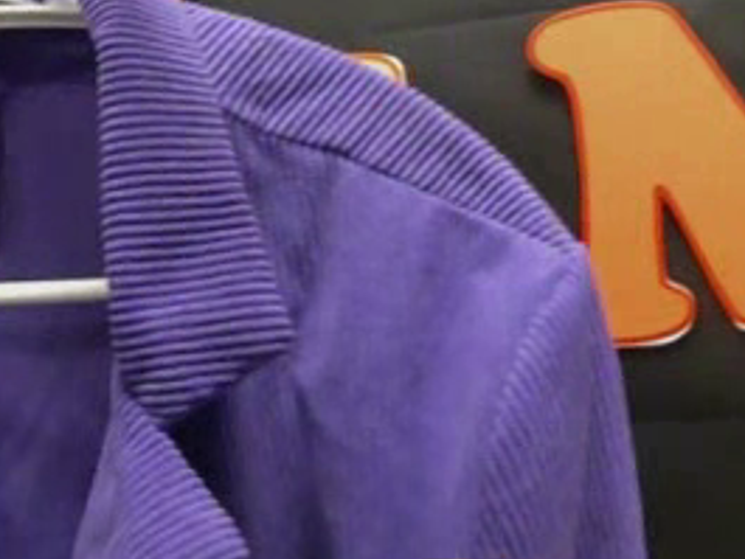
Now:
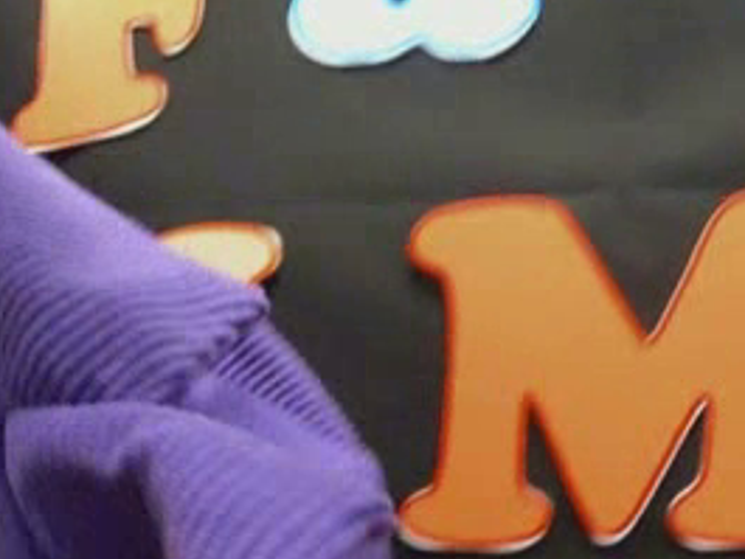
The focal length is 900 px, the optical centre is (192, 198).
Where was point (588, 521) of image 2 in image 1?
[730, 309]
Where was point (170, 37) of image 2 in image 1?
out of view
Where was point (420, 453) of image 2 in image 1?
hidden
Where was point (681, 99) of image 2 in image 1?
out of view
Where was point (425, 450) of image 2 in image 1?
hidden
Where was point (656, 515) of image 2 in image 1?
out of view
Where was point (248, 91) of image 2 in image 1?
out of view
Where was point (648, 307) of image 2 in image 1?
out of view
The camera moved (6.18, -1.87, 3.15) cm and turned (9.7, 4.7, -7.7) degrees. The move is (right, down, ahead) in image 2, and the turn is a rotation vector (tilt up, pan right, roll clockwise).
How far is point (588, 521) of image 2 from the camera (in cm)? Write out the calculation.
In image 1: (730, 309)
Lens distortion: too large to triangulate
Depth by eye: about 67.1 cm
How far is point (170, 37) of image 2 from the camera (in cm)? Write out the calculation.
In image 1: out of view, so can't triangulate
Depth by eye: about 101.9 cm
